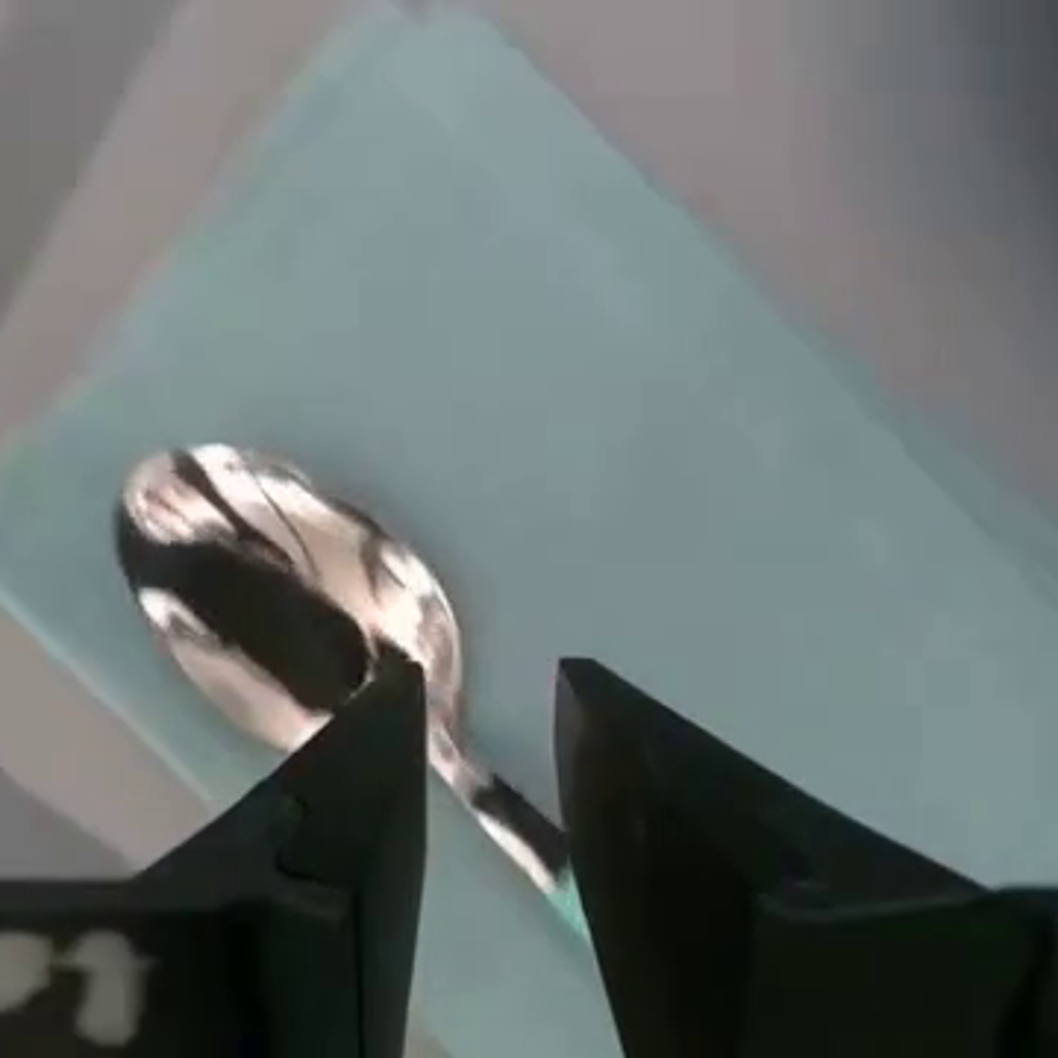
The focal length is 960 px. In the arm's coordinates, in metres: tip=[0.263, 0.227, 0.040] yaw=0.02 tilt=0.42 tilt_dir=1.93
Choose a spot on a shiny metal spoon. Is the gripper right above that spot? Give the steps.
Shiny metal spoon: pixel (271, 589)
Spot straight below the gripper: (519, 667)
Gap right in the image: about -0.040 m
Gap up in the image: about 0.014 m
Image right, in the arm's axes = (cos(yaw), sin(yaw)) = (cos(0.02), sin(0.02)) = (1.000, 0.020)
Image up, in the arm's axes = (-sin(yaw), cos(yaw)) = (-0.020, 1.000)
Move = gap right * image right + gap up * image up = -0.040 * (1.000, 0.020) + 0.014 * (-0.020, 1.000) = (-0.040, 0.013) m
New position = tip + move = (0.263, 0.227) + (-0.040, 0.013) = (0.223, 0.240) m
Length of the move = sqrt((-0.040)^2 + 0.013^2) = 0.042 m
Lined up (within 0.02 m)? 0.042 >= 0.02, so no
